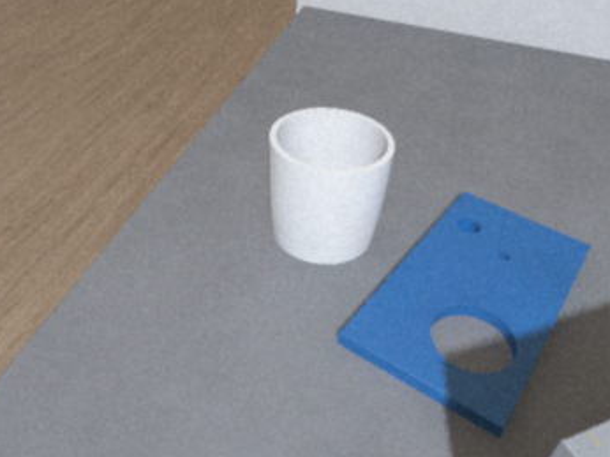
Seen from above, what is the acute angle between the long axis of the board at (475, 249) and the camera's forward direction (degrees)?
33
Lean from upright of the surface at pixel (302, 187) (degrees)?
1
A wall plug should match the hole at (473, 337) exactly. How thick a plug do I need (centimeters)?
5.3
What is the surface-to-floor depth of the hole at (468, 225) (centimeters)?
0.8
